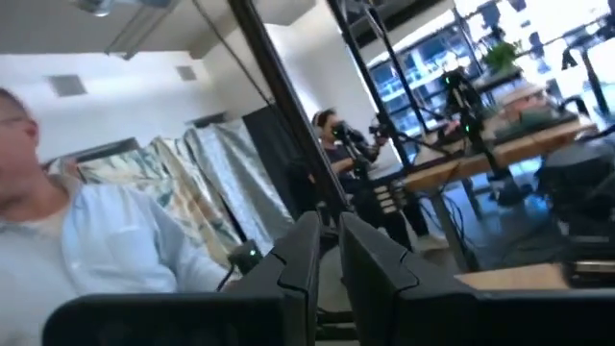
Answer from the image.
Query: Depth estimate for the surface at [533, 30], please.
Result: 266.8 cm
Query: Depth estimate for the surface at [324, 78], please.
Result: 349.7 cm
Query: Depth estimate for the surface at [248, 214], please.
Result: 221.5 cm
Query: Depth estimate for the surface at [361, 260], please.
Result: 8.0 cm
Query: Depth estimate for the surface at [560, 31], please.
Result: 260.4 cm
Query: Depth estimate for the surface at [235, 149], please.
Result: 240.9 cm
